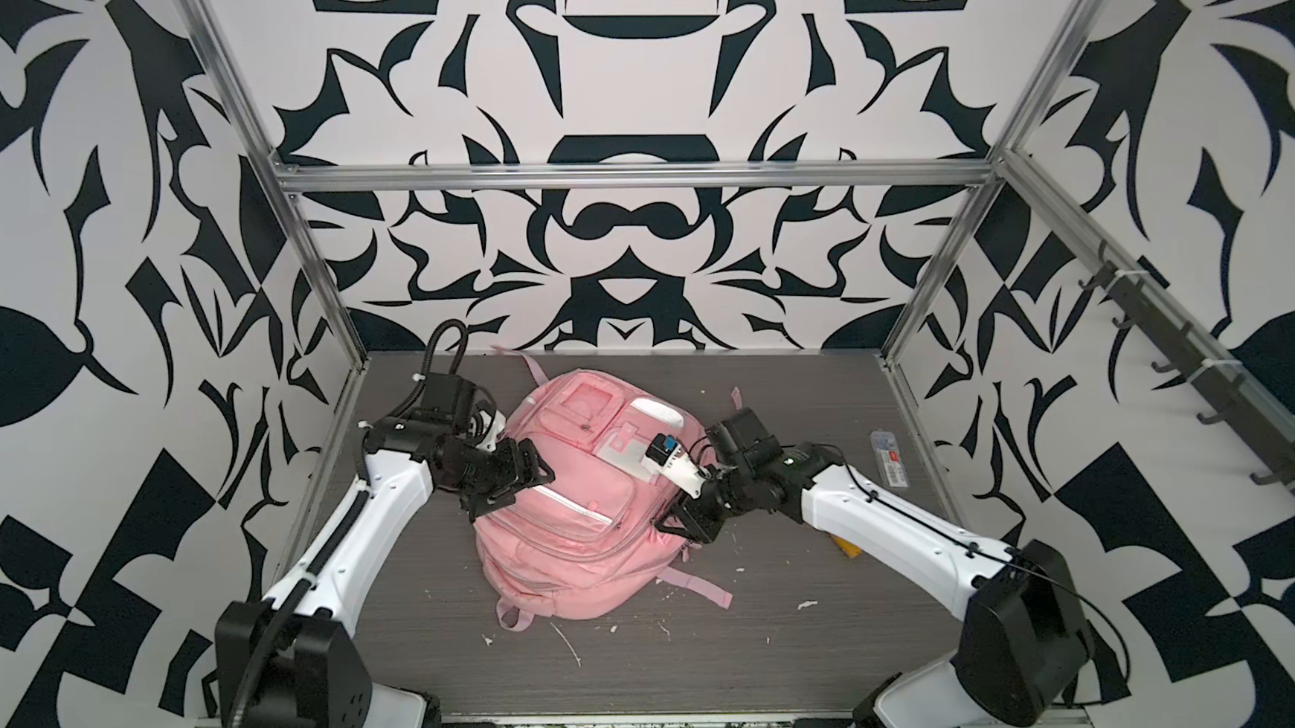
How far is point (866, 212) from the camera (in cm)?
104.1
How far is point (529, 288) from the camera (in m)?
1.164
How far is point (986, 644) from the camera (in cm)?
44.3
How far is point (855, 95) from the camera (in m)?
0.879
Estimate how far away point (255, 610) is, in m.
0.422
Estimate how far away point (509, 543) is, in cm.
86.2
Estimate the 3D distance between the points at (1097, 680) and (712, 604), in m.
0.520
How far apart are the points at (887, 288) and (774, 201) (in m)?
0.328
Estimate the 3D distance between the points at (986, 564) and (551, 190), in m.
0.841
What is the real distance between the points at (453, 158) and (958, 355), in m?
0.987
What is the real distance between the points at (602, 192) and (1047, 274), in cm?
71.4
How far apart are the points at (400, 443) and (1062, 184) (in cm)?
99.5
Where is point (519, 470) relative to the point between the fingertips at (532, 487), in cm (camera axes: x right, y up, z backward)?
-0.4, 3.5, 9.5
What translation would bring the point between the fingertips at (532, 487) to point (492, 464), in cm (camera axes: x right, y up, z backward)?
-3.9, 4.3, 9.8
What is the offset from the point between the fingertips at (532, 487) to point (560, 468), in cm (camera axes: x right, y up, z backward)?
3.2, 1.5, -12.6
